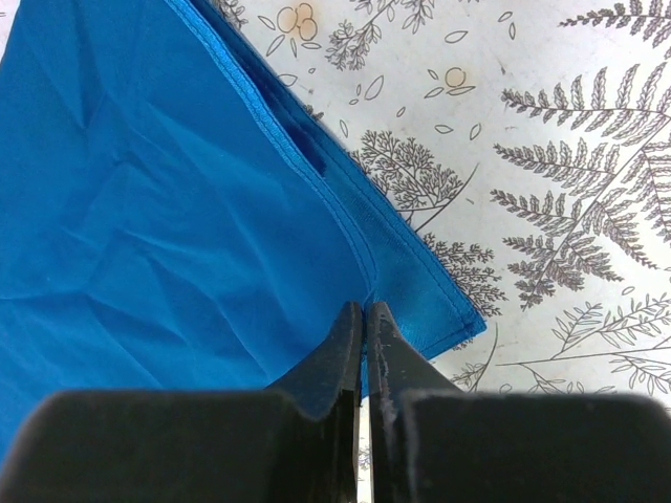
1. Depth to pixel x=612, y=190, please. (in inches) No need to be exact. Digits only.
6
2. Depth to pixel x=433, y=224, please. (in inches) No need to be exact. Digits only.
8
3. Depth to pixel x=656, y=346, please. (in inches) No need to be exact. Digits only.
7
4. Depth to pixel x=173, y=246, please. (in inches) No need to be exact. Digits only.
10
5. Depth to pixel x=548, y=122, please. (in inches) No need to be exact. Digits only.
6
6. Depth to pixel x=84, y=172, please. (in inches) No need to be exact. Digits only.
10
